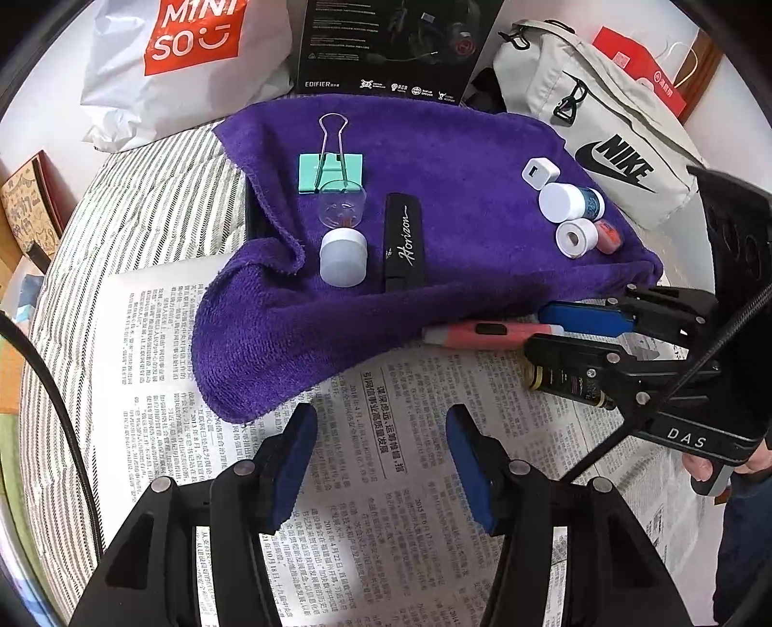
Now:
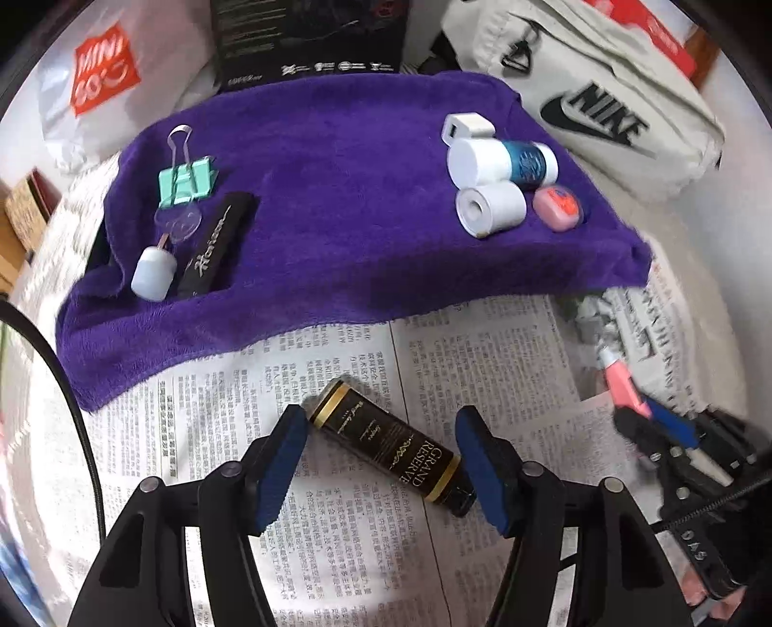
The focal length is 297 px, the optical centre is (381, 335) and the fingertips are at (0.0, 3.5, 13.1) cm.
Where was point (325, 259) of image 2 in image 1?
[493, 266]
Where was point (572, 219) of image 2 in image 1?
[616, 245]
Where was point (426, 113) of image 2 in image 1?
[500, 148]
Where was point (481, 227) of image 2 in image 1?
[577, 252]
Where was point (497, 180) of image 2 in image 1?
[577, 217]
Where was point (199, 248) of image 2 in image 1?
[387, 240]
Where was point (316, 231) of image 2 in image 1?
[477, 242]
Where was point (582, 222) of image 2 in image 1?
[621, 247]
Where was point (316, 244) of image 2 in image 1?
[479, 253]
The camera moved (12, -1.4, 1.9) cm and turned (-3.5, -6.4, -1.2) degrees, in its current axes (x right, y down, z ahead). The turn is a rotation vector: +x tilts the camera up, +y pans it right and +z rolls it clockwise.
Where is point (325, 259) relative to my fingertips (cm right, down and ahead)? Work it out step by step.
Same point in image 1: (493, 266)
Lens distortion: small
Without the rotation = (493, 266) rotated by (3.5, 6.4, 1.2) degrees = (537, 245)
Parallax in x = 537 - 325 = 212 px
Pixels from centre = 537 - 381 = 156 px
Depth = (focal length * move right - pixels from centre * move ahead) / parallax = (297 * 12 - 156 * 1.9) / 212 = (3564 - 296.4) / 212 = 3267.6 / 212 = 15.4 cm
Right of the camera ≈ -3.0 cm
Down from the camera ≈ -4.1 cm
Offset = (right, down, depth) - fingertips = (-3.0, -4.1, 15.4) - (0.0, 3.5, 13.1) = (-3.0, -7.6, 2.3) cm
Between the fingers? no
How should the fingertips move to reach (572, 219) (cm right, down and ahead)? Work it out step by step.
Same point in image 1: (616, 245)
Lens distortion: too large to triangulate
Estimated depth ≈ 15.6 cm
Right of the camera ≈ 12.6 cm
Down from the camera ≈ -7.7 cm
Offset = (right, down, depth) - fingertips = (12.6, -7.7, 15.6) - (0.0, 3.5, 13.1) = (12.6, -11.2, 2.5) cm
Between the fingers? no
